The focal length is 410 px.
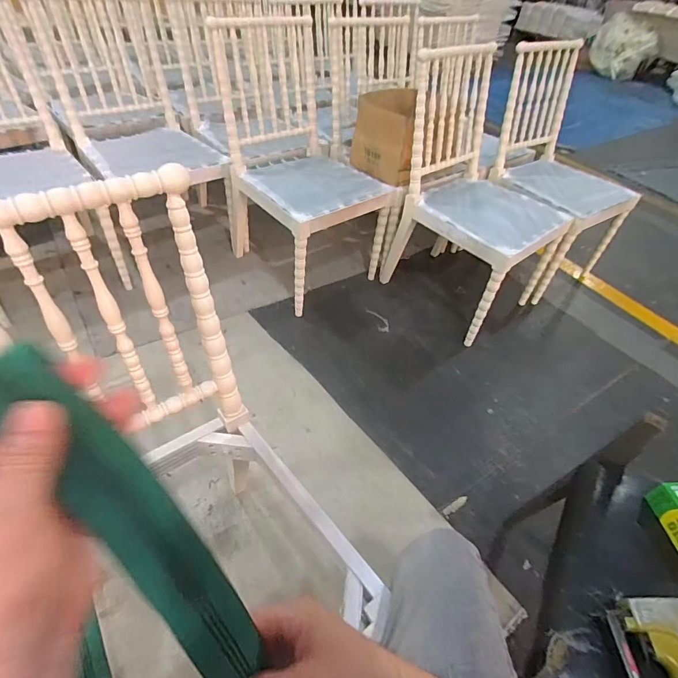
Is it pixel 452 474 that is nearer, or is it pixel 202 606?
pixel 202 606

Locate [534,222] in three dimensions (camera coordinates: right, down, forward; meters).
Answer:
(0.671, -0.402, 1.412)

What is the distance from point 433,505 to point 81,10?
6.611 feet

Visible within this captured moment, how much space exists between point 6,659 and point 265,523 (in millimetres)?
957

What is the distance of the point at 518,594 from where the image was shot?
101.1 centimetres

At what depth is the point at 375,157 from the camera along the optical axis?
1555mm

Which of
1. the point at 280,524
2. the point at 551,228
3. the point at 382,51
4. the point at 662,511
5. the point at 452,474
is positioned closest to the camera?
the point at 662,511

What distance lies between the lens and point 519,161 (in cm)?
189.7

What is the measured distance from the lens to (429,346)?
157.2cm

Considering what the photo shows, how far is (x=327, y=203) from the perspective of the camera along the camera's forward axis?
1.418 meters

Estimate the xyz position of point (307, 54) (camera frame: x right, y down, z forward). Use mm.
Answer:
(-116, -1030, 1487)

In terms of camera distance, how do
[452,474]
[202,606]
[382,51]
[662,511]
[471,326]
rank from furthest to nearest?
[382,51] > [471,326] > [452,474] > [662,511] > [202,606]

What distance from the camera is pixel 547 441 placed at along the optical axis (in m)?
1.314

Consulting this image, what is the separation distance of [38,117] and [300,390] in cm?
141.3

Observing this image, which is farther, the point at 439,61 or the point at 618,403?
the point at 618,403

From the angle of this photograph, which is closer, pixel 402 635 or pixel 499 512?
pixel 402 635

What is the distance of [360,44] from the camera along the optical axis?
181.7 centimetres

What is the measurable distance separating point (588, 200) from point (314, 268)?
1123 mm

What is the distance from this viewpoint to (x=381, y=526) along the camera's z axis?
3.511 feet

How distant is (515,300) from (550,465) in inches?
30.93

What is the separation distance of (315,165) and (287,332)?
0.679 meters

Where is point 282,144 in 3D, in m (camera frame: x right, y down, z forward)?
(-0.228, -0.789, 1.665)

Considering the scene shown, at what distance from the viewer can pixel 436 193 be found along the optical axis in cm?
157.2
